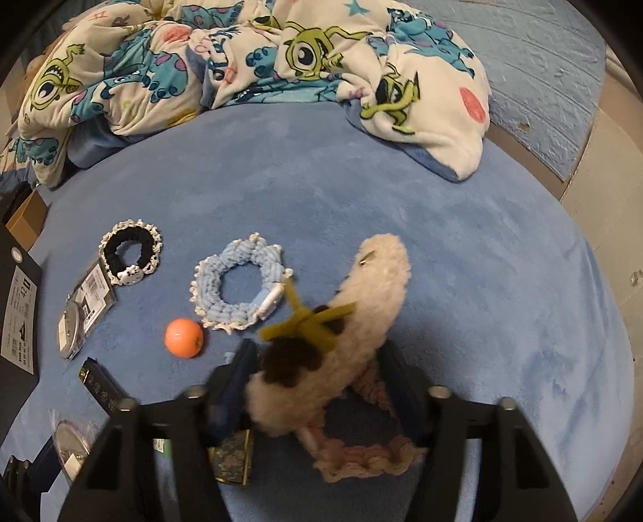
Check whether the distance from the camera to pixel [208, 467] is below 2 cm. Answer yes or no. Answer: No
What is the direct line distance between pixel [442, 336] and pixel [517, 241], in cm? Answer: 12.2 cm
How much distance separates the camera from pixel [304, 429], in cm? Answer: 8.9 cm
